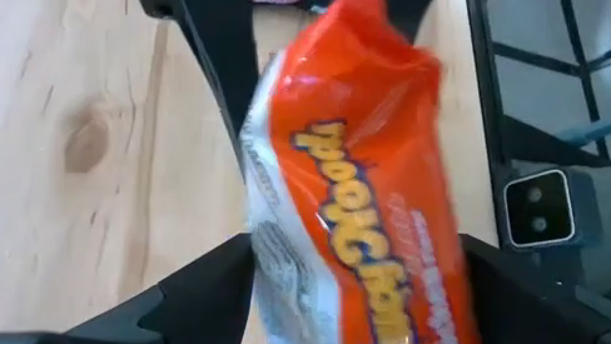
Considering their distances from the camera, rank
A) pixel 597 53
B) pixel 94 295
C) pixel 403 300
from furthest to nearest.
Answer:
pixel 597 53 → pixel 94 295 → pixel 403 300

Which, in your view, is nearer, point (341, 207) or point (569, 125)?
point (341, 207)

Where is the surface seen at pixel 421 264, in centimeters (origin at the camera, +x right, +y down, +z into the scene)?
(2.2, 1.8, 7.6)

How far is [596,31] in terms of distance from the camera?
6.580 feet

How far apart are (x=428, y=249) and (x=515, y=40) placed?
1971 mm

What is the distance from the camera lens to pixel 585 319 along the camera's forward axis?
0.200 feet

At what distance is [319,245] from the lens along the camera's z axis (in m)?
0.077

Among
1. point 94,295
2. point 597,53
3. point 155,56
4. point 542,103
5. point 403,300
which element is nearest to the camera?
point 403,300

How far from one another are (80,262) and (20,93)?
0.085 meters

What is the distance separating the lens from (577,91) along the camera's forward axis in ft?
5.891

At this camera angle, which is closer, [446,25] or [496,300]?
[496,300]

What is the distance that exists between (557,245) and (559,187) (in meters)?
0.035

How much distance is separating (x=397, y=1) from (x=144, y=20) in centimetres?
16.0

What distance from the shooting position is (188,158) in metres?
0.212

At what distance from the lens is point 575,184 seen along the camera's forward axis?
0.754ft

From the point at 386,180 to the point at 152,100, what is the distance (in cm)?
17.1

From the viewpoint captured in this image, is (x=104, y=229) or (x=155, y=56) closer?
(x=104, y=229)

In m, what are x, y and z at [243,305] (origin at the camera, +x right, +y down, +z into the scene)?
(-0.014, 0.031, 0.092)

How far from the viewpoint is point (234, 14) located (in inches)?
4.23

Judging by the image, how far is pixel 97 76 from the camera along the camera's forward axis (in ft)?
0.684

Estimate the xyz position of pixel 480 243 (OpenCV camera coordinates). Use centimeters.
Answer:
(4.4, 1.8, 9.9)

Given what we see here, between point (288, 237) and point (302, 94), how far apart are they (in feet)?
0.092

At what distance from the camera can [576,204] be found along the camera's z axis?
0.225 m
